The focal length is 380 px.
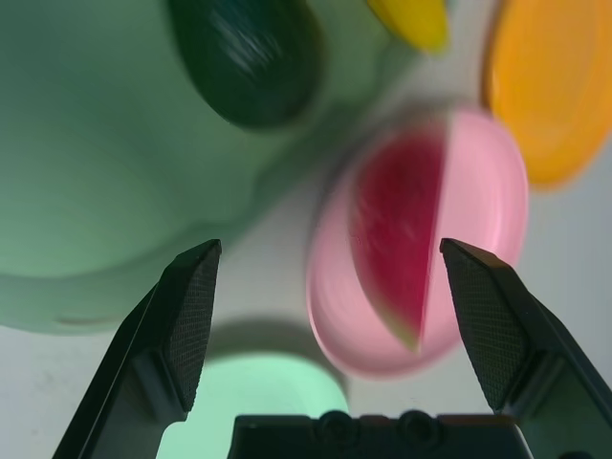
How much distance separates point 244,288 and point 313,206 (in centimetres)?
6.3

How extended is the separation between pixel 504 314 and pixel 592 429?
2.7cm

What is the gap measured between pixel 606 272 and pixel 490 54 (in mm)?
345

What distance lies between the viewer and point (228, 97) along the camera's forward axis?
0.608 ft

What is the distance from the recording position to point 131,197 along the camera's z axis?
0.177 m

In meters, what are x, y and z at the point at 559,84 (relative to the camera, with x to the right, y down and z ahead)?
(0.204, -0.114, 0.293)

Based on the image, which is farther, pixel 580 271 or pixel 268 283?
pixel 580 271

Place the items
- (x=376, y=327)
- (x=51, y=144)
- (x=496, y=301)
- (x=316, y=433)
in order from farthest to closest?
1. (x=376, y=327)
2. (x=51, y=144)
3. (x=496, y=301)
4. (x=316, y=433)

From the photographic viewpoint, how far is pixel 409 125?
0.245 m

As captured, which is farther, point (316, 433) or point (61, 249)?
point (61, 249)

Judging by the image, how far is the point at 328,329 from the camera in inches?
9.61

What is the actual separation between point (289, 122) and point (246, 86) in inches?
1.18

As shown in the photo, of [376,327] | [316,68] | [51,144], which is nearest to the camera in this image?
[51,144]

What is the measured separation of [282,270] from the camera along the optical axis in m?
0.225

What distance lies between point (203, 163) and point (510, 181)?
22.6 centimetres

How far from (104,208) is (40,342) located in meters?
0.070

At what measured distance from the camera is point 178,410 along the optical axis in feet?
0.289

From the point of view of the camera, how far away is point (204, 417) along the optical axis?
21.9 centimetres

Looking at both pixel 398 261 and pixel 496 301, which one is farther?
pixel 398 261

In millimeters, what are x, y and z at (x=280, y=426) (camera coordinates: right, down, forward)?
(-3, 32, 62)

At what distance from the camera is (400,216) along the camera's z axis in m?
0.207

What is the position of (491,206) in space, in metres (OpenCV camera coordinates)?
(0.148, -0.018, 0.289)

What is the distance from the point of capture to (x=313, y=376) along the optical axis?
0.779ft
